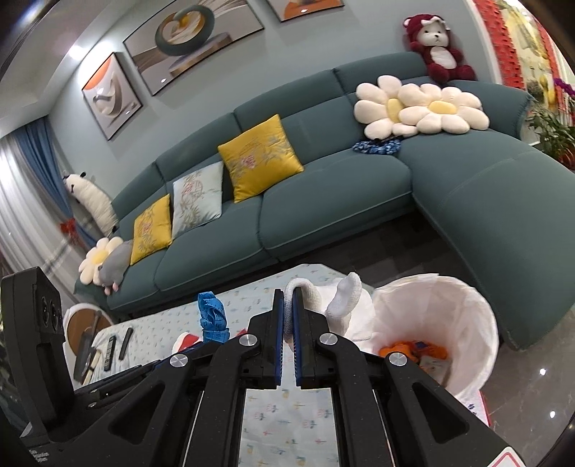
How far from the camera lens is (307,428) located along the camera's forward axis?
26.7cm

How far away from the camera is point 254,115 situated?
1.260 metres

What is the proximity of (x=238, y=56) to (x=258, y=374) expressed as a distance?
171.0 centimetres

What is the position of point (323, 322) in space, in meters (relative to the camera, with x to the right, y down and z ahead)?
(0.016, 0.037, 0.096)

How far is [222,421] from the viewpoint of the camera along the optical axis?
0.141ft

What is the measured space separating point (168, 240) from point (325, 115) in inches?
50.12

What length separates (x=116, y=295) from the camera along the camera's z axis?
3.944 feet

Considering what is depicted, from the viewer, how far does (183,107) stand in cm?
127.7

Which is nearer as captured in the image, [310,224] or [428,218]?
[428,218]

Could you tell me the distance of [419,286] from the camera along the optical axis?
0.367m

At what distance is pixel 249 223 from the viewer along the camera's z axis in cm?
102.7

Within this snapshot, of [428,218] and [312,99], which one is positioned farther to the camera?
[312,99]

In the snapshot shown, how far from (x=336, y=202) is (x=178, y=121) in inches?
52.28

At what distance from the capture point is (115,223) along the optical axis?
1.687 m

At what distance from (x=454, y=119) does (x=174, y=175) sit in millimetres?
1811

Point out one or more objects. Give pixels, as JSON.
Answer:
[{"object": "white-lined waste bin", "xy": [482, 323]}, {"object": "white knitted sock", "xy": [345, 291]}]

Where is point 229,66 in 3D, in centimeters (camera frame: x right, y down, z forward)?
(-40.7, -120.3, 114.5)

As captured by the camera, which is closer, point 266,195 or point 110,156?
point 266,195
